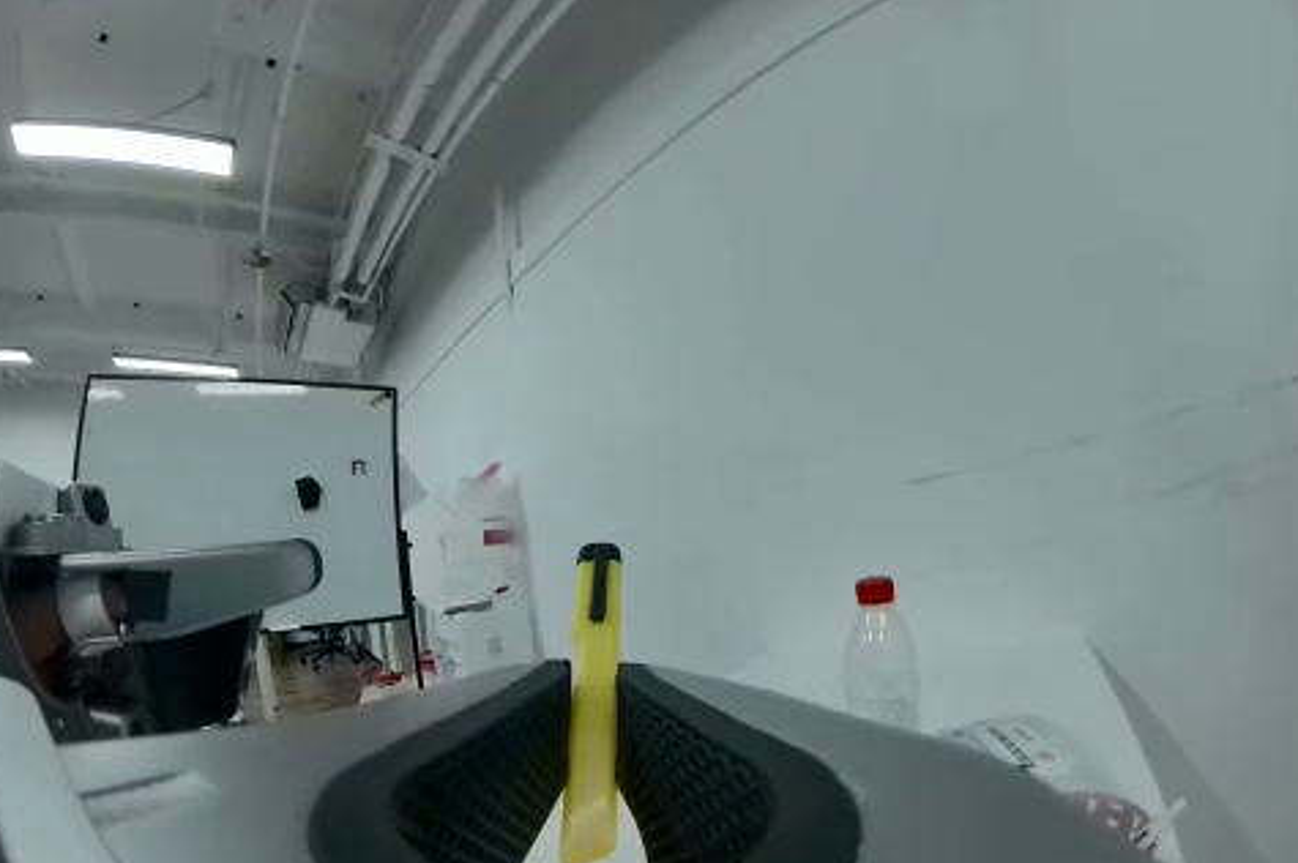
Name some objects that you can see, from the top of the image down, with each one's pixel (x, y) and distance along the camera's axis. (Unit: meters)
1. white plastic bag: [485, 621], 1.312 m
2. clear plastic bottle: [881, 659], 0.274 m

